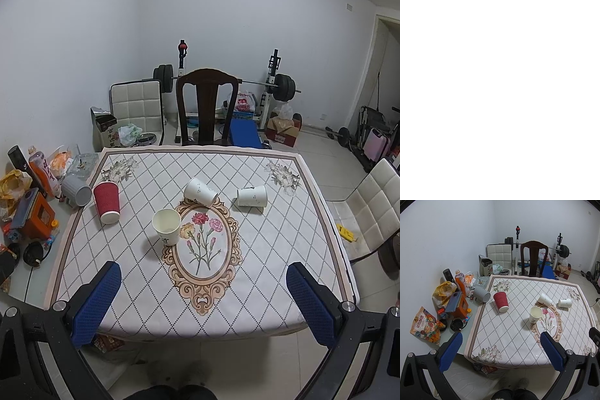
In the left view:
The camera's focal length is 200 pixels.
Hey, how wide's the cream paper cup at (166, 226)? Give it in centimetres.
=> Roughly 6.6 centimetres
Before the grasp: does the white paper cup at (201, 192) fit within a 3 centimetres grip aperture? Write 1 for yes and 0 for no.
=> 0
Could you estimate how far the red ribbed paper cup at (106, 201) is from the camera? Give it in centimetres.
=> Roughly 54.0 centimetres
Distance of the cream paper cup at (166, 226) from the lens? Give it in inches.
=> Roughly 19.1 inches
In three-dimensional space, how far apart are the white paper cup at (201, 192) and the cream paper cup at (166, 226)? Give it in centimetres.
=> Roughly 16.2 centimetres
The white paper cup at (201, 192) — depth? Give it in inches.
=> Roughly 23.3 inches
